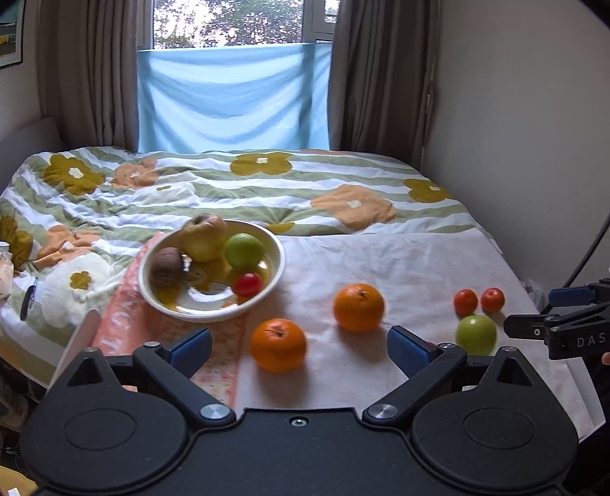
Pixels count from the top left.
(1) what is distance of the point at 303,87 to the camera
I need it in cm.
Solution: 137.7
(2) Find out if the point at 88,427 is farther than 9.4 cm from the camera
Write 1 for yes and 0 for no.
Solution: 0
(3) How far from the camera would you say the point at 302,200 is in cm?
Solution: 94.9
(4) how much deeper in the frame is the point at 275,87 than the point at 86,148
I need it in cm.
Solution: 27.4
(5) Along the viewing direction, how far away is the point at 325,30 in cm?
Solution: 116.5
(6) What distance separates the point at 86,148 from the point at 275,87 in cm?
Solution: 108.3
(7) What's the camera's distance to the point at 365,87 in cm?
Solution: 125.7
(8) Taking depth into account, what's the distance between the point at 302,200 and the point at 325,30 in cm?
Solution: 110.2
